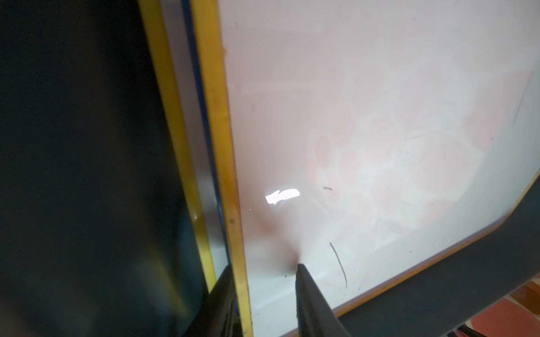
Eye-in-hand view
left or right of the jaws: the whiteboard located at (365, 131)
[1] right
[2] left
1
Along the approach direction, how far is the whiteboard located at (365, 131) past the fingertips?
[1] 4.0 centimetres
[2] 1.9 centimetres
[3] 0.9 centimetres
3
